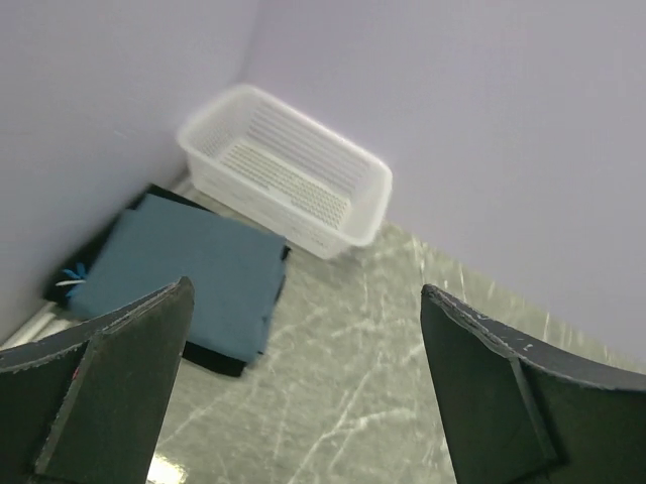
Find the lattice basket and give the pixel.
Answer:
[288, 182]

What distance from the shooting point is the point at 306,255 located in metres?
0.69

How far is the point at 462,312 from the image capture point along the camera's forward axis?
0.11 metres

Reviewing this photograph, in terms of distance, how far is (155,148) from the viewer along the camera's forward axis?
564 millimetres

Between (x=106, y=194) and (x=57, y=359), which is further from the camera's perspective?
(x=106, y=194)

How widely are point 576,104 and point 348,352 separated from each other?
1.747ft

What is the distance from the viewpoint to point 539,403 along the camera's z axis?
67mm

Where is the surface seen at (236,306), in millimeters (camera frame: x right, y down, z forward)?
(-110, 79, 510)

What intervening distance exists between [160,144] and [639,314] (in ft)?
3.24

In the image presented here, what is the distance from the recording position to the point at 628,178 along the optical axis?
667 mm

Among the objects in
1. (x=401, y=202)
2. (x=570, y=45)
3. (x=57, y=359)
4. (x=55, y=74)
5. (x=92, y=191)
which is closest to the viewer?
(x=57, y=359)

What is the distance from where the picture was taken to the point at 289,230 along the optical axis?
25.93 inches

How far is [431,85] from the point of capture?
671mm

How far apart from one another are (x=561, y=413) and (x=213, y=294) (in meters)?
0.48

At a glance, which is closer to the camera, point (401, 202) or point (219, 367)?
point (219, 367)

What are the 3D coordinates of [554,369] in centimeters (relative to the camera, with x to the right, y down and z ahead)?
(4.3, 2.3, 7.2)

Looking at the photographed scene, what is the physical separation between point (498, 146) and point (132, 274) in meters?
0.63

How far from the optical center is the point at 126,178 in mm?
529
